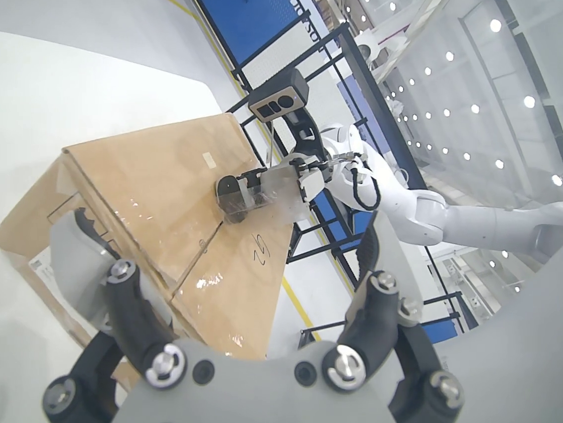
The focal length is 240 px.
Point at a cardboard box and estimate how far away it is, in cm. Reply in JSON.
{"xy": [144, 186], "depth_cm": 18.4}
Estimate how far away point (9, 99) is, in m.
0.262
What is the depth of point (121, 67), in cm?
46.2
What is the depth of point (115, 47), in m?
1.403
